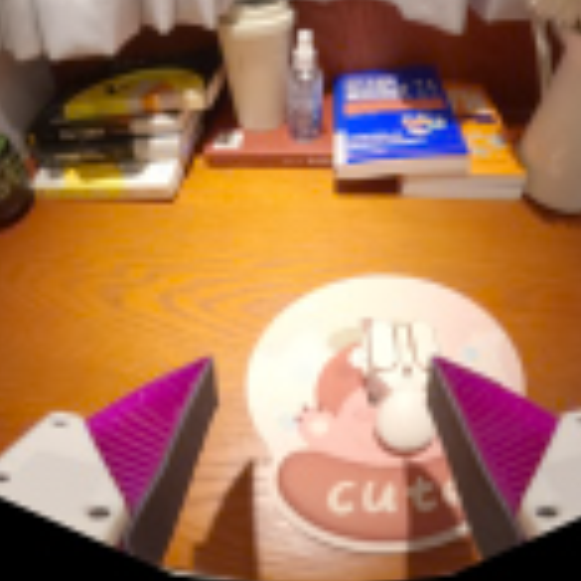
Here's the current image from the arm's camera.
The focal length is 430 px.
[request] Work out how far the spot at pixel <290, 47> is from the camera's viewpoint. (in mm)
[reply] about 438 mm
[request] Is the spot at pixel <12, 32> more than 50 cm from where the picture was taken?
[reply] no
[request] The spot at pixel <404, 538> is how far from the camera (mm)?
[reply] about 262 mm
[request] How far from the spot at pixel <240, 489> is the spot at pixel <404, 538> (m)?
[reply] about 0.124 m
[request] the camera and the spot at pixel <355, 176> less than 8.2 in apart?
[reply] no
